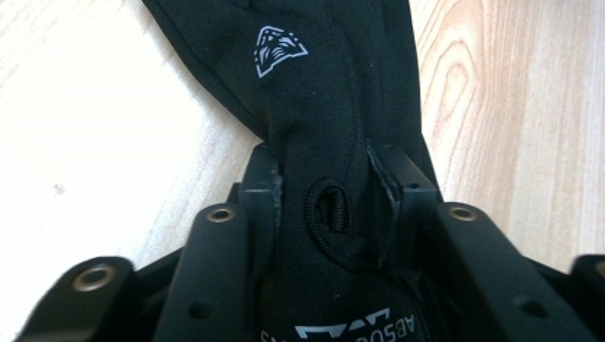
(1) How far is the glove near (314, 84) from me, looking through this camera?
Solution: Roughly 9 cm.
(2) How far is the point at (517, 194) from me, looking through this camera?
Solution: Roughly 13 cm.
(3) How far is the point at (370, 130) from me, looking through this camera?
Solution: Roughly 10 cm.
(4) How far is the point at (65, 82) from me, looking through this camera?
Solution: Roughly 11 cm.
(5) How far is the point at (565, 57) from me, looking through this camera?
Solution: Roughly 16 cm.
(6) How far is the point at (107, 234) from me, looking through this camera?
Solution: Roughly 10 cm.
